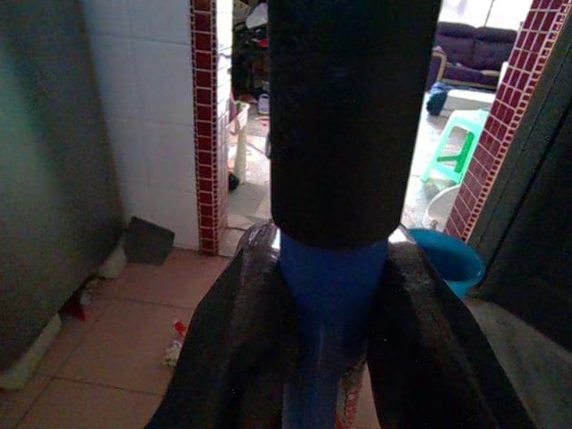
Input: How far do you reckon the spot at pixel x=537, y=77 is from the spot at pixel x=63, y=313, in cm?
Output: About 143 cm
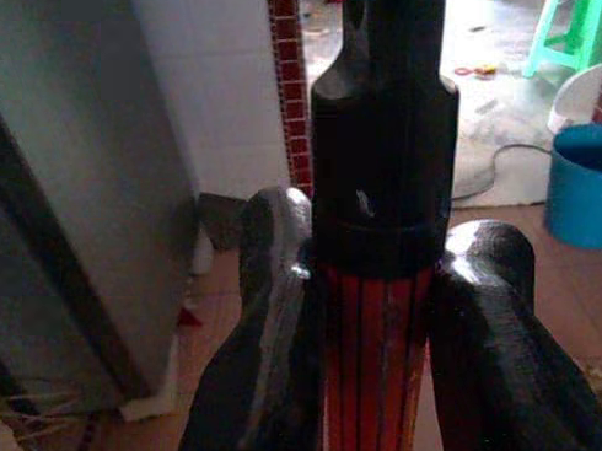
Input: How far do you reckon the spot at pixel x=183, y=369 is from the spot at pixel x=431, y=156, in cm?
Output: About 103 cm
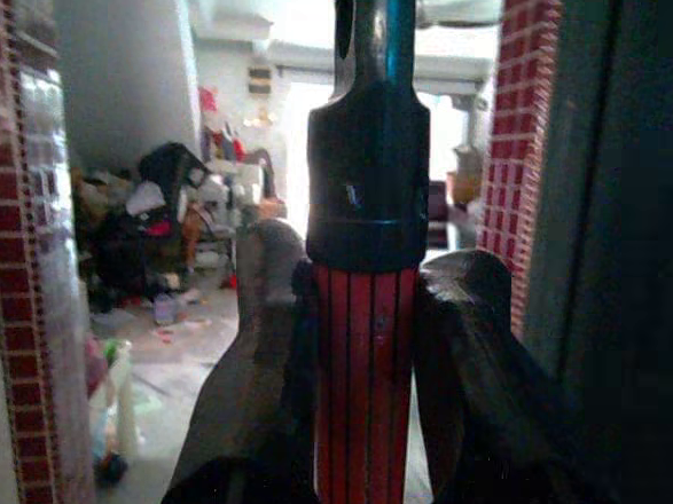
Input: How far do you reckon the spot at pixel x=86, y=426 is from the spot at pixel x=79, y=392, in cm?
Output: About 9 cm
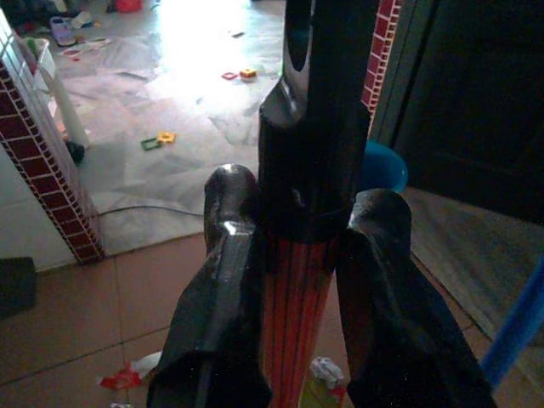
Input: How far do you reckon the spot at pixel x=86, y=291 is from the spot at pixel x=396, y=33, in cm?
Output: About 104 cm
